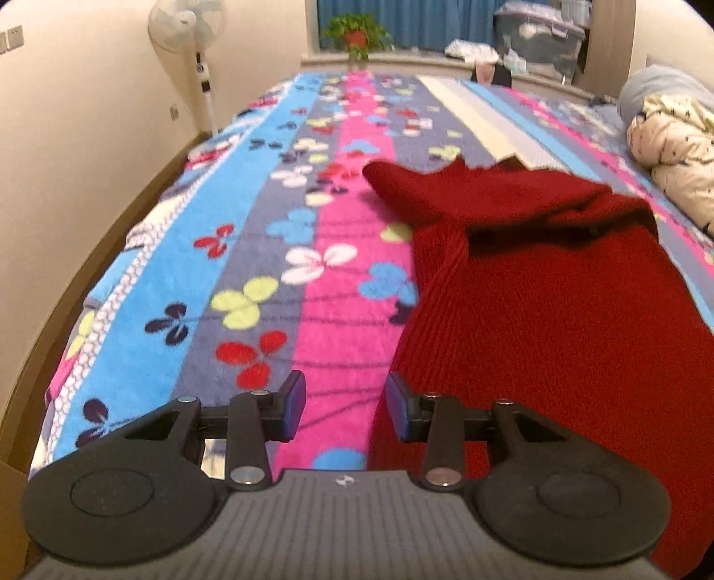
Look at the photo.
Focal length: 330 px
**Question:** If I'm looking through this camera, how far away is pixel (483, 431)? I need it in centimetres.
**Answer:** About 8.7 centimetres from the camera.

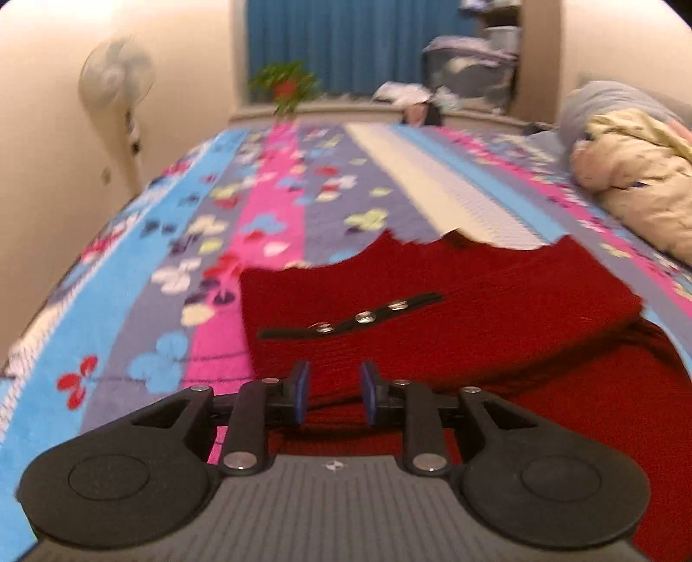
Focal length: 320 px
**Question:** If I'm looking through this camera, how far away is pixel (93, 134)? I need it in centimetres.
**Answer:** About 126.4 centimetres from the camera.

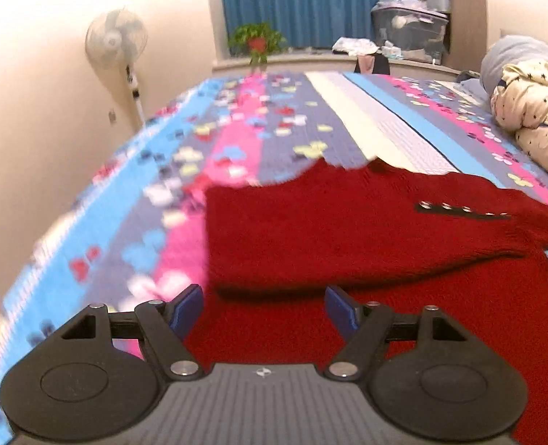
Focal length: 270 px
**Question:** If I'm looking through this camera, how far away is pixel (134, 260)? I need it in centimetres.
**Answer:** About 32.0 centimetres from the camera.

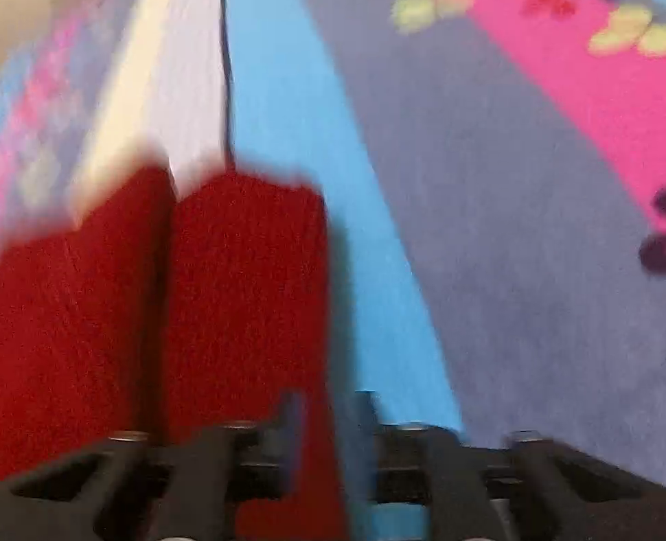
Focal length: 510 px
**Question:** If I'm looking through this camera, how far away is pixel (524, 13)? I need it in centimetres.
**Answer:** About 36.5 centimetres from the camera.

